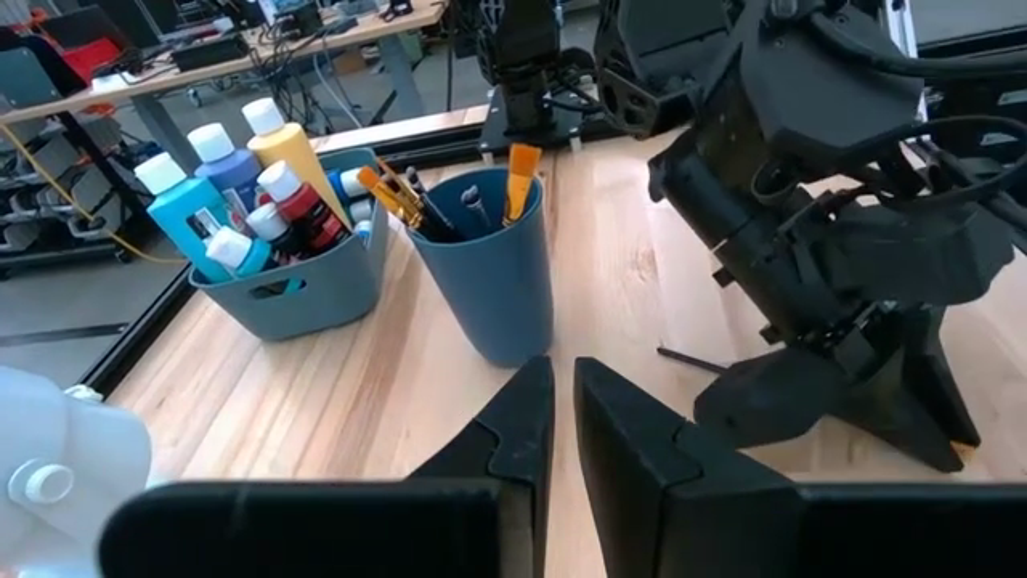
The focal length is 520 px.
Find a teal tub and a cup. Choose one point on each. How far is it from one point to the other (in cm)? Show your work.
Teal tub: at (289, 275), depth: about 40.1 cm
Cup: at (480, 275), depth: about 30.4 cm
Difference across the image: about 15.5 cm
Depth difference = 40.1 - 30.4 = 9.7 cm
Straight-line distance = sqrt(difference across the image^2 + depth difference^2) = sqrt(15.5^2 + 9.7^2) = 18.3 cm
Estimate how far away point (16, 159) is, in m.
2.236
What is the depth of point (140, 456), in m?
0.301
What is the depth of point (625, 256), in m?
0.444
